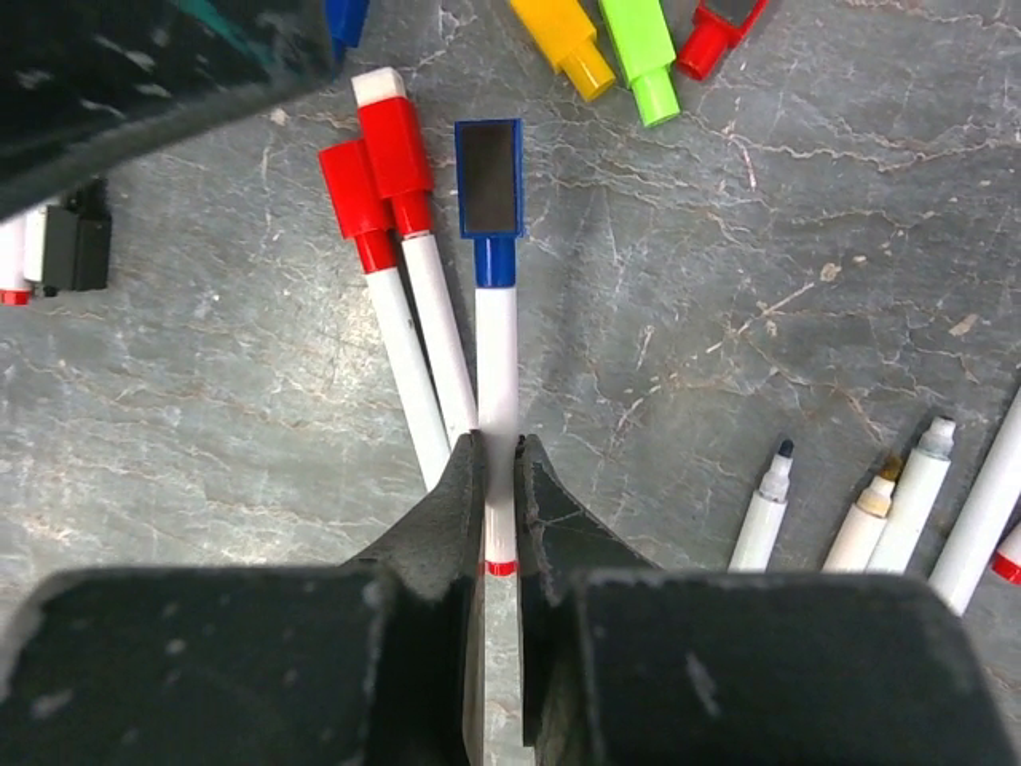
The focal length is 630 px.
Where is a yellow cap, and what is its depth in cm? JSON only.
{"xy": [562, 31], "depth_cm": 14.7}
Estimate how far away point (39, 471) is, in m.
0.210
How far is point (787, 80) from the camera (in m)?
0.152
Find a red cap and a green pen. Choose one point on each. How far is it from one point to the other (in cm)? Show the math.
Red cap: at (362, 216), depth ≈ 16.3 cm
Green pen: at (635, 23), depth ≈ 14.3 cm
Offset in the image plane ≈ 7.8 cm
Depth offset = 16.3 - 14.3 = 2.0 cm
Distance = √(offset in the image plane² + depth offset²) = √(7.8² + 2.0²) = 8.1 cm
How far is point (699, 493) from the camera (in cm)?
17.8
